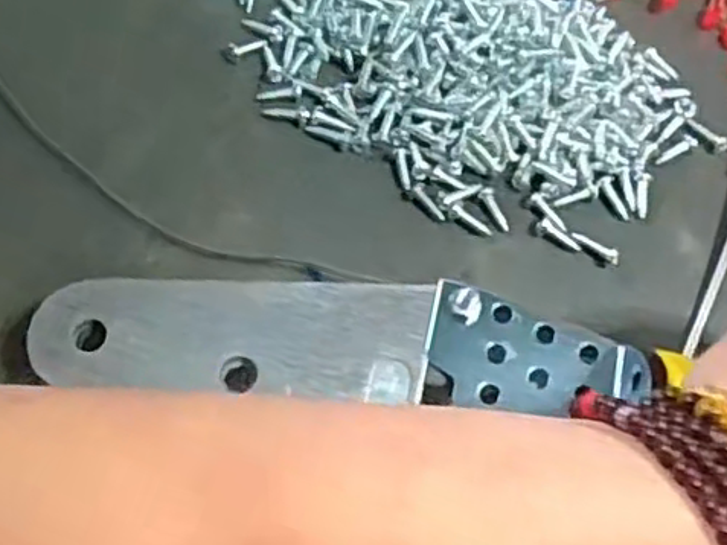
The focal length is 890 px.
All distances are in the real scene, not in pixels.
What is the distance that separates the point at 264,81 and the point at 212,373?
0.106 meters

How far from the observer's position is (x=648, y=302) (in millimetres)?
255

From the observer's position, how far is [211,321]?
0.683 ft

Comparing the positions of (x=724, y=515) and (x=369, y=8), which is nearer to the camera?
(x=724, y=515)

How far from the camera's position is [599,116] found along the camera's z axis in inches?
10.77

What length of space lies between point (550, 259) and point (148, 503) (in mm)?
157

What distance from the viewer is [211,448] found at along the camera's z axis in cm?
14.5

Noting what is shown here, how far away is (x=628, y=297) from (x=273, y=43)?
13.1cm

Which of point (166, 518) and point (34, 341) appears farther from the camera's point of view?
point (34, 341)

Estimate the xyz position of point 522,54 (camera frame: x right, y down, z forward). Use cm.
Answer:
(4.8, -6.7, 27.3)

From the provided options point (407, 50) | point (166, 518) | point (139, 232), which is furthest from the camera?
point (407, 50)

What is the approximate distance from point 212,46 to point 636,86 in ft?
0.438

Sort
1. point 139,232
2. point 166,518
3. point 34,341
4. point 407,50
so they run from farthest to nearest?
point 407,50
point 139,232
point 34,341
point 166,518

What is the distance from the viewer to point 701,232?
0.883 ft

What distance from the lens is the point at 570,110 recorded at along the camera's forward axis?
10.73 inches

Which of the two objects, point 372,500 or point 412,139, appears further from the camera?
point 412,139

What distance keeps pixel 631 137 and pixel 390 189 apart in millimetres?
75

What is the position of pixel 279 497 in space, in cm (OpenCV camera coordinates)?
(-1.3, 3.4, 13.4)

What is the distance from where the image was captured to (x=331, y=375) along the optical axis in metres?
0.207

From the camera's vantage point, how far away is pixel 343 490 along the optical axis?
0.135m

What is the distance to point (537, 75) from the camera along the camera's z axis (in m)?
0.272

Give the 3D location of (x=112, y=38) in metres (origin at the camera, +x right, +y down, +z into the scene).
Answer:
(-0.081, -0.075, 0.278)

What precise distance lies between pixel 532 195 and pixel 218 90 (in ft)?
0.329
